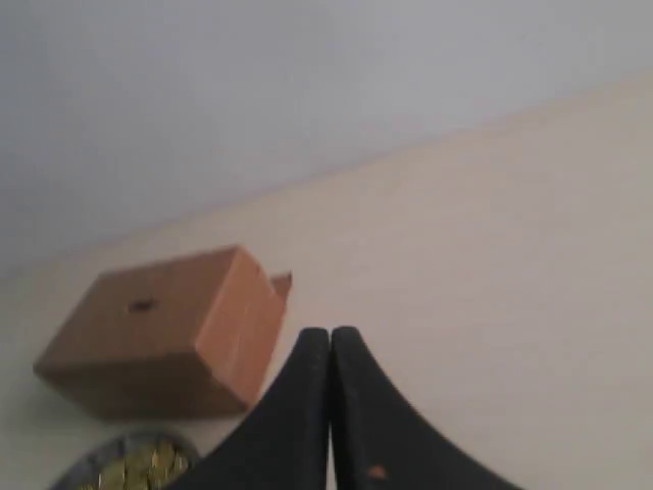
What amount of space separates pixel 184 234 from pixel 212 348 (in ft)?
1.529

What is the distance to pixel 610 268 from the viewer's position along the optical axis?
0.442 meters

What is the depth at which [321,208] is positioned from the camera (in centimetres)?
73.8

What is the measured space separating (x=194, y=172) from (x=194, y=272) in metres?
0.302

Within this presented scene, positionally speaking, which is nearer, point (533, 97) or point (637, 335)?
point (637, 335)

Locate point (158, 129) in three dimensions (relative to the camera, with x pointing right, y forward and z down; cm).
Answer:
(-24.4, 74.1, -14.1)

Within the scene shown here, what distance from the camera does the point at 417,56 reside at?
654 millimetres

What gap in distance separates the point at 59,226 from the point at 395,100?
24.04 inches

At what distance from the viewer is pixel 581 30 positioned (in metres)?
0.626

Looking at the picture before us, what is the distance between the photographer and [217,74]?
2.237 ft

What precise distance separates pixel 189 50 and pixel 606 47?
0.532 m

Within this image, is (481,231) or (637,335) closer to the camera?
(637,335)

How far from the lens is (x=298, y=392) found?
0.086 m

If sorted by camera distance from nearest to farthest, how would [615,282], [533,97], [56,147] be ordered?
1. [615,282]
2. [533,97]
3. [56,147]

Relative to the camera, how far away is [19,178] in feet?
2.669

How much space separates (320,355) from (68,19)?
0.702m

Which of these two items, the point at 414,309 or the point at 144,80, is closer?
the point at 414,309

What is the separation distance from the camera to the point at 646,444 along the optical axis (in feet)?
1.069

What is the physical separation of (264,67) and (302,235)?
0.231 metres

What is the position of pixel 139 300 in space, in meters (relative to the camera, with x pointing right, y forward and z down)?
(-0.193, 0.524, 0.078)

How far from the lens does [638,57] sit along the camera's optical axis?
643 millimetres

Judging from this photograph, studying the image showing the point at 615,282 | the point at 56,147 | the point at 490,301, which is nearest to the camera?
the point at 615,282

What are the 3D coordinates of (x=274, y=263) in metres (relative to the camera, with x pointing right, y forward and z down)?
(-0.068, 0.677, 0.052)
